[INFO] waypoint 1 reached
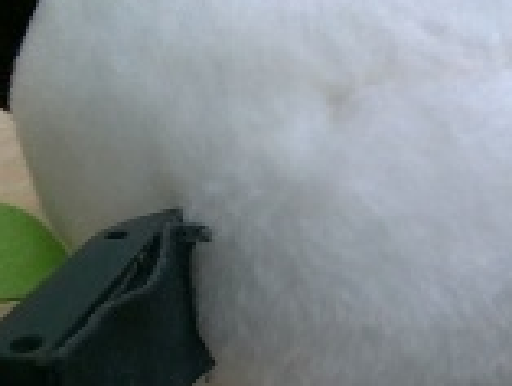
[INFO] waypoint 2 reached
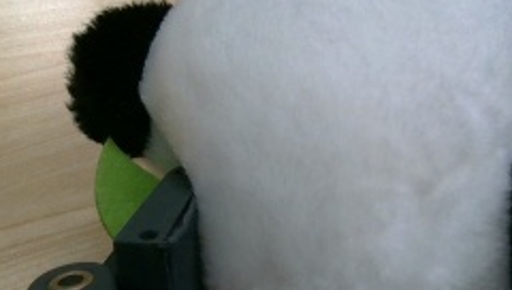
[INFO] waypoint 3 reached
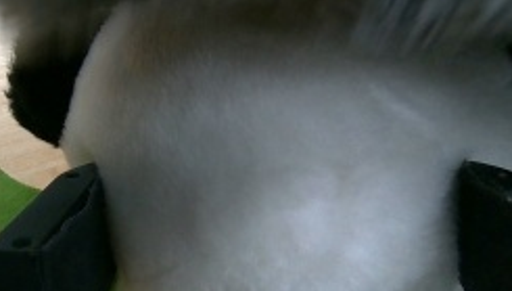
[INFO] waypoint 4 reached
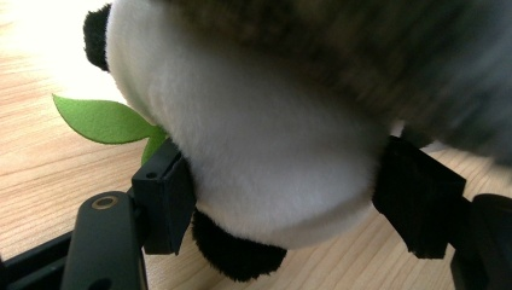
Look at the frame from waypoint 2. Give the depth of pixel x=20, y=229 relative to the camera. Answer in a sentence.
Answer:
The camera's distance to pixel x=20, y=229 comes out to 154 mm.
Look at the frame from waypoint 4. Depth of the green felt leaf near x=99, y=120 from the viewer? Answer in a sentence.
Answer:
The distance between the lens and the green felt leaf near x=99, y=120 is 156 mm.
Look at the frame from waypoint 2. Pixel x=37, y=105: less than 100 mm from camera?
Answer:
no
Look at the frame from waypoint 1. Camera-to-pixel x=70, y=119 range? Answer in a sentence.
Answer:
From where the picture was taken, pixel x=70, y=119 is about 125 mm away.
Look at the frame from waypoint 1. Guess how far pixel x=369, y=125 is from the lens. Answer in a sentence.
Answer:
From where the picture was taken, pixel x=369, y=125 is about 105 mm away.
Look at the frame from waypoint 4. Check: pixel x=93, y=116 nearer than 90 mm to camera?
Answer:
no
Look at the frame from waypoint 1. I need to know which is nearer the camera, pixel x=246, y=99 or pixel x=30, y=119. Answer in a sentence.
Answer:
Comparing pixel x=246, y=99 with pixel x=30, y=119, the nearer to the camera is pixel x=246, y=99.
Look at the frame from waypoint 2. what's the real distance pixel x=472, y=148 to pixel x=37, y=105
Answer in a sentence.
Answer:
distance from pixel x=472, y=148 to pixel x=37, y=105 is roughly 159 mm
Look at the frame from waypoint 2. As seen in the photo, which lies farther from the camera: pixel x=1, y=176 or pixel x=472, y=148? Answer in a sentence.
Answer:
In terms of distance to the camera, between pixel x=1, y=176 and pixel x=472, y=148 the larger belongs to pixel x=1, y=176.
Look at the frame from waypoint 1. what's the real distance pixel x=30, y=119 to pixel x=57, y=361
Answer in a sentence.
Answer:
Pixel x=57, y=361 lies at a distance from pixel x=30, y=119 of about 73 mm.
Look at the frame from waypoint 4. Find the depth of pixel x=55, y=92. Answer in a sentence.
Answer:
From where the picture was taken, pixel x=55, y=92 is about 160 mm away.
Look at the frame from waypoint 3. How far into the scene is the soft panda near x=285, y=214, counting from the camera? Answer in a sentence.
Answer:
Seen from the camera, the soft panda near x=285, y=214 lies at a depth of 83 mm.
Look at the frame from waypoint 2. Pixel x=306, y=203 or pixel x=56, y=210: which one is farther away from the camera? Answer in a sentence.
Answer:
Of pixel x=306, y=203 and pixel x=56, y=210, the camera is farther from pixel x=56, y=210.
